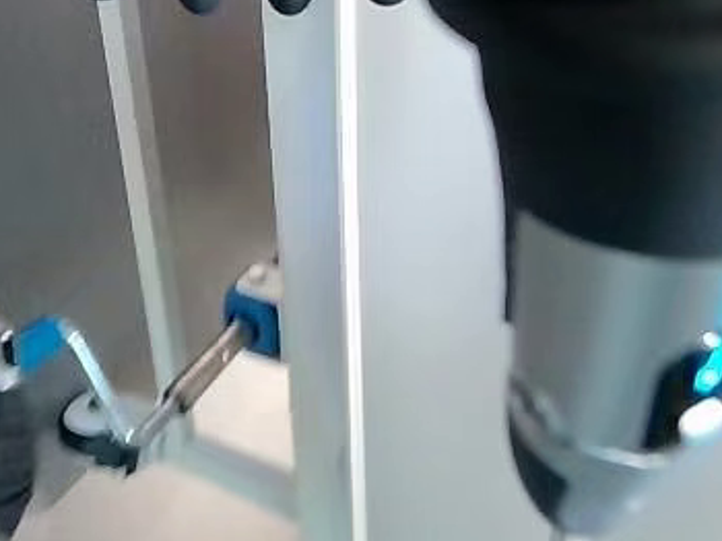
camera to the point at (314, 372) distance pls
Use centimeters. 39.8 cm or so.
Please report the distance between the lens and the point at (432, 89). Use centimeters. The depth is 29.1 cm.
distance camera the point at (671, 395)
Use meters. I'd say 0.085 m.
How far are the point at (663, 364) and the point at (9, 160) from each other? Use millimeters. Somewhere around 731 mm.
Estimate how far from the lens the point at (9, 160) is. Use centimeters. Roughly 66.2 cm.
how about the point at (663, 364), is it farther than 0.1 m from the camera No
